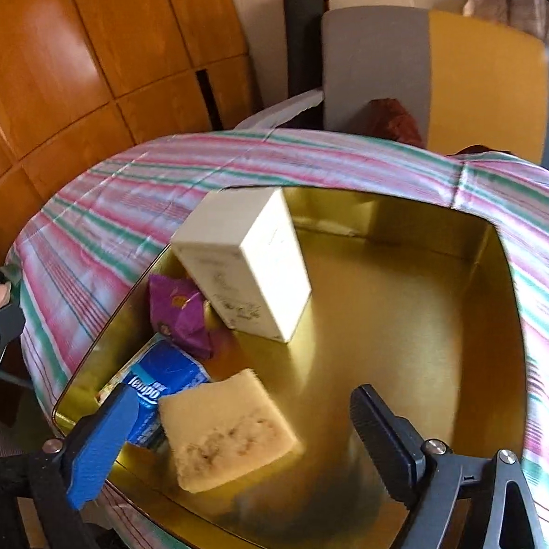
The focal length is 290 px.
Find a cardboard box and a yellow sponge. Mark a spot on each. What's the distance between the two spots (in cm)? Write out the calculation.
Cardboard box: at (236, 244), depth ~ 13.4 cm
Yellow sponge: at (226, 430), depth ~ 14.8 cm
Offset in the image plane ~ 9.9 cm
Depth offset = 14.8 - 13.4 = 1.4 cm
Straight-line distance = sqrt(offset in the image plane**2 + depth offset**2) = sqrt(9.9**2 + 1.4**2) = 10.0 cm
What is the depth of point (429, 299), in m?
0.20
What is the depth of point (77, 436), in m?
0.07
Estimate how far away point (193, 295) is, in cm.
20.3
